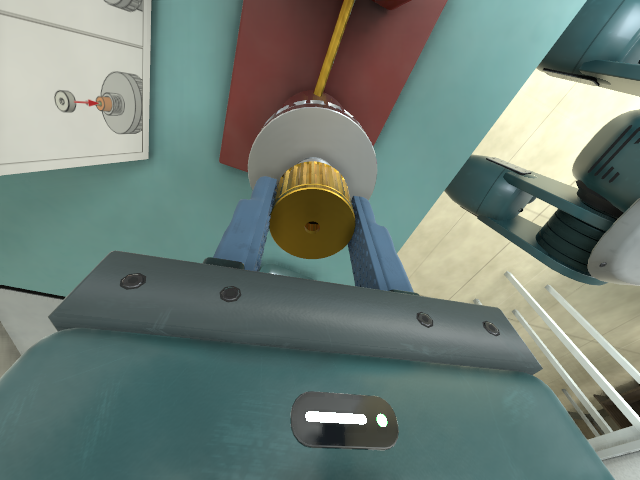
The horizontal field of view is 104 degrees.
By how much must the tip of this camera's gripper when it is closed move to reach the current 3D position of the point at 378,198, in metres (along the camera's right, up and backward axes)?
(0.083, 0.032, -0.184)

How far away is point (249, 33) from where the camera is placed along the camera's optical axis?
21.9 cm

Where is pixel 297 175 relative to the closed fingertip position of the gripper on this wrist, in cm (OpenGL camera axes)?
(-0.7, 1.1, 1.7)

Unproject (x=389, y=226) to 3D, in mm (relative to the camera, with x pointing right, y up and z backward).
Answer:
(101, 20, -363)

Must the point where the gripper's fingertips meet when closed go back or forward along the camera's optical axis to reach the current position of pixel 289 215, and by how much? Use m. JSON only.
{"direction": "back", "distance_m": 0.026}

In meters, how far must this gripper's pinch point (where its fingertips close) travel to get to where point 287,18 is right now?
0.179

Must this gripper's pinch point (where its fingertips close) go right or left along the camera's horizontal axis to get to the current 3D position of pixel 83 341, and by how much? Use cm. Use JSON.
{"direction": "left", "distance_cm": 3.6}

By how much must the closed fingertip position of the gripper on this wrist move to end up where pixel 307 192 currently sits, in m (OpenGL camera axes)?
(-0.001, -0.001, 0.034)

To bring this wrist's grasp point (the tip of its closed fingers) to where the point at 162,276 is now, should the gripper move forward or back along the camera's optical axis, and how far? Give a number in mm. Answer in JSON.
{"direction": "back", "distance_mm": 93}

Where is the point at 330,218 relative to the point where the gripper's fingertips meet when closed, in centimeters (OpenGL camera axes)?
(1.0, -1.2, 2.4)

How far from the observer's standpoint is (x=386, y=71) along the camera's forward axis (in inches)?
9.40

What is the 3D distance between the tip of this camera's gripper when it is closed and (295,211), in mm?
30

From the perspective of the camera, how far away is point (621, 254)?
1.027 feet

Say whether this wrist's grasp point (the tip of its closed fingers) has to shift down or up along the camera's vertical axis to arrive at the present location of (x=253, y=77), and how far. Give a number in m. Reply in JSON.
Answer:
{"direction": "up", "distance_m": 0.132}

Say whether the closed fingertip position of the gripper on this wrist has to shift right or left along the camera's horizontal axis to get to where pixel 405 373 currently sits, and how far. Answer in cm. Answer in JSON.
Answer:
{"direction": "right", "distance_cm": 2.3}

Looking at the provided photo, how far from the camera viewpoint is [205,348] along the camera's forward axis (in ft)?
0.155

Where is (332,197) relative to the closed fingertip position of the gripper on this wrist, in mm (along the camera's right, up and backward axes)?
(11, -3, 32)

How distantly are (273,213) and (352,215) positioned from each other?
0.039 metres

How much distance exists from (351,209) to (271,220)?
0.133ft

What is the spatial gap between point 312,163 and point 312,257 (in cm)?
5.3
